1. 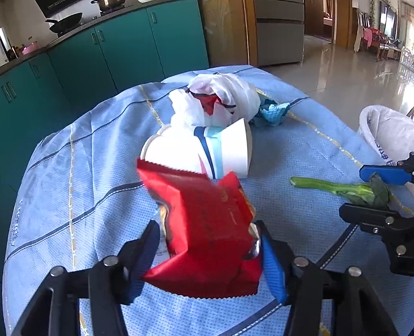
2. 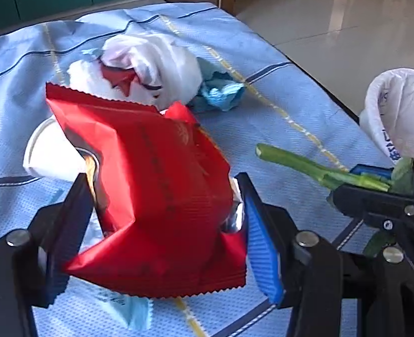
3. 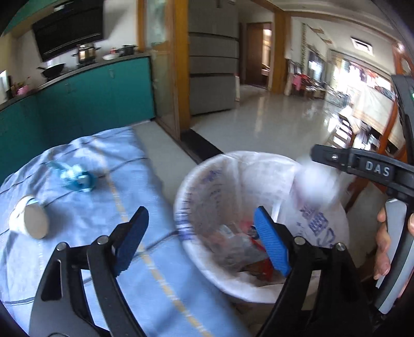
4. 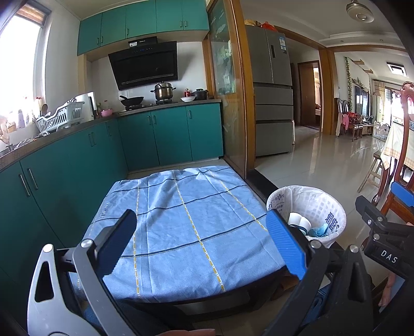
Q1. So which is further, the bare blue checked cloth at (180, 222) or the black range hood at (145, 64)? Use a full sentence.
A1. Of the pair the bare blue checked cloth at (180, 222) and the black range hood at (145, 64), the one farther out is the black range hood.

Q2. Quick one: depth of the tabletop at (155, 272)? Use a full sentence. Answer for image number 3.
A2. The camera is separated from the tabletop at (155, 272) by 4.9 inches.

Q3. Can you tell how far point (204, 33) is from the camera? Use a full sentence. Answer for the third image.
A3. Along the camera's viewing axis, point (204, 33) is 49.0 inches out.

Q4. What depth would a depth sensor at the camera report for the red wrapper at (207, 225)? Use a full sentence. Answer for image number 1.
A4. The red wrapper at (207, 225) sits 3.5 inches from the camera.

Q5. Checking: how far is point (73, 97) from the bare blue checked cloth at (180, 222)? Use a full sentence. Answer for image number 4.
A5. The vector from point (73, 97) to the bare blue checked cloth at (180, 222) has a length of 80.0 inches.

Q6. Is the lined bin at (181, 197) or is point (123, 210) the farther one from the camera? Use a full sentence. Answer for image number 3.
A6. Of the lined bin at (181, 197) and point (123, 210), the camera is farther from the lined bin at (181, 197).

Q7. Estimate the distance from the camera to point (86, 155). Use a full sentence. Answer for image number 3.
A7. The range from the camera to point (86, 155) is 11.0 inches.

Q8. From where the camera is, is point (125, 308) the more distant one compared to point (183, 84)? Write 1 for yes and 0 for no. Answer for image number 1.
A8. 0

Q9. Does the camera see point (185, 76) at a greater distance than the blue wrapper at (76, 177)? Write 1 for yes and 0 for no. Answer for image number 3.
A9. 1

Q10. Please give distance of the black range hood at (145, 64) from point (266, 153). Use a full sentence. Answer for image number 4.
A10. distance from the black range hood at (145, 64) to point (266, 153) is roughly 79.9 inches

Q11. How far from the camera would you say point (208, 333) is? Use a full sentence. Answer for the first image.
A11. The distance between the camera and point (208, 333) comes out to 3.7 inches.

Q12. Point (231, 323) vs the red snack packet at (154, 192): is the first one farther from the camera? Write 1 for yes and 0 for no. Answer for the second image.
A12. 1

